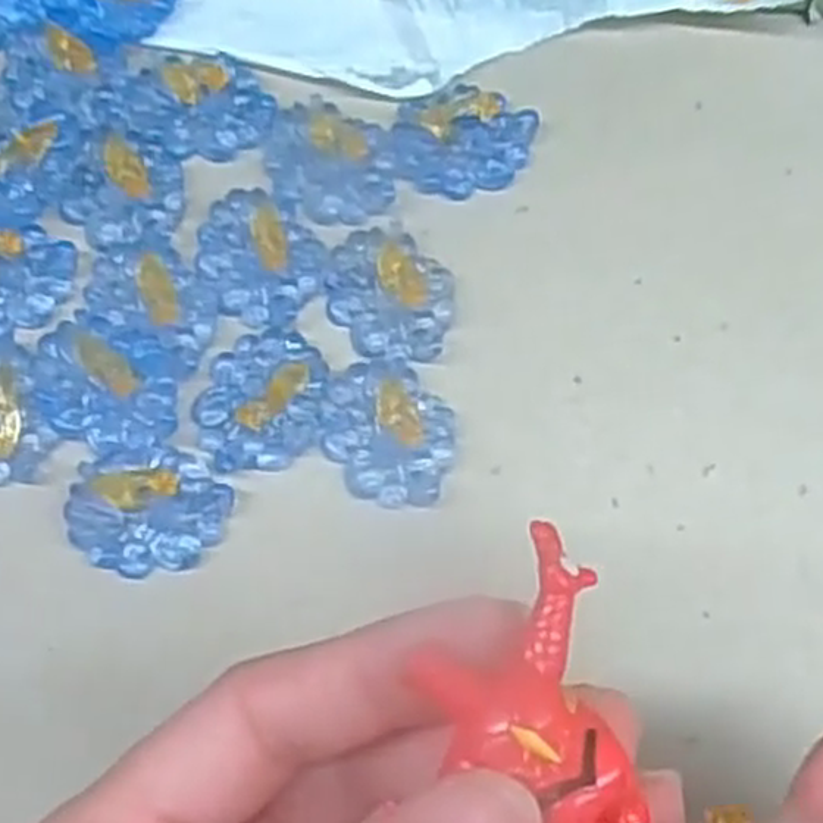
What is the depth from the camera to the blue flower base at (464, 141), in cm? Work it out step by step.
Edges: (388, 136), (535, 136)
Physical size across the line of sight ≈ 4.0 cm
Apparent size = 535 − 388 = 147 px
Focal length ≈ 1150 px
Depth = focal length × physical size / apparent size = 1150 × 4.0 / 147 = 31.3 cm
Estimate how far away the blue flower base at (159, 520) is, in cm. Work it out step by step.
Edges: (64, 505), (234, 505)
Physical size across the line of sight ≈ 4.1 cm
Apparent size = 234 − 64 = 170 px
Depth = focal length × physical size / apparent size = 1150 × 4.1 / 170 = 27.7 cm
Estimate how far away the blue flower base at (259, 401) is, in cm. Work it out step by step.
Edges: (266, 330), (266, 470)
Physical size across the line of sight ≈ 3.5 cm
Apparent size = 470 − 330 = 140 px
Depth = focal length × physical size / apparent size = 1150 × 3.5 / 140 = 28.8 cm
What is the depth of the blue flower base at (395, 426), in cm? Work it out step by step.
Edges: (387, 364), (387, 507)
Physical size across the line of sight ≈ 3.5 cm
Apparent size = 507 − 364 = 143 px
Depth = focal length × physical size / apparent size = 1150 × 3.5 / 143 = 28.1 cm
